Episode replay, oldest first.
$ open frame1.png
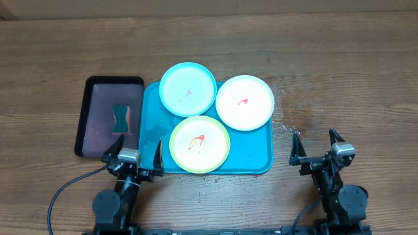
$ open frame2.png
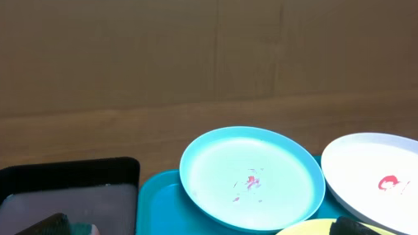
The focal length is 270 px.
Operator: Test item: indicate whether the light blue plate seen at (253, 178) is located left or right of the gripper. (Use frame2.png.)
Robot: Right
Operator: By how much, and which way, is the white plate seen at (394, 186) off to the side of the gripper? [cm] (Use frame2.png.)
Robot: 25.2cm to the right
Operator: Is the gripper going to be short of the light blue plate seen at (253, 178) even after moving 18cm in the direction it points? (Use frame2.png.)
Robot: Yes
